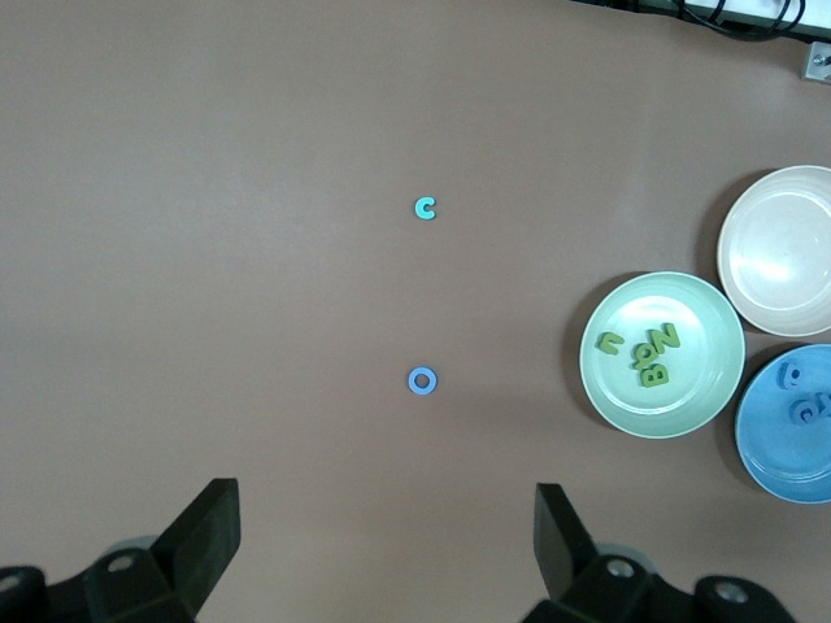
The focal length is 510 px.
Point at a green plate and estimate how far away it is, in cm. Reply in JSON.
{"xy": [662, 349], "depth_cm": 60.0}
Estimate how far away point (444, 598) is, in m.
0.629
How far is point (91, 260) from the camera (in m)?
0.574
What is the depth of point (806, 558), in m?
0.641
